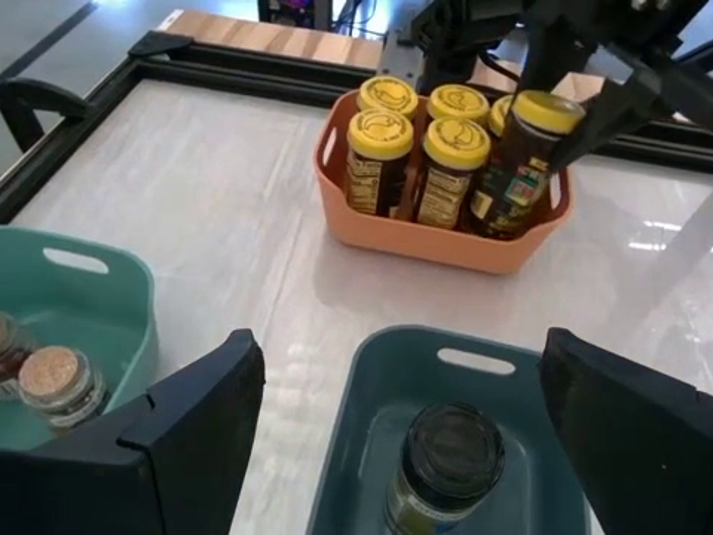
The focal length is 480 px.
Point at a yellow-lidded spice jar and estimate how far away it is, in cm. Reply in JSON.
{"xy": [456, 143], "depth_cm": 35.3}
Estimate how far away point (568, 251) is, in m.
0.447
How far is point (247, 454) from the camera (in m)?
0.093
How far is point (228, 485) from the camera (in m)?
0.084
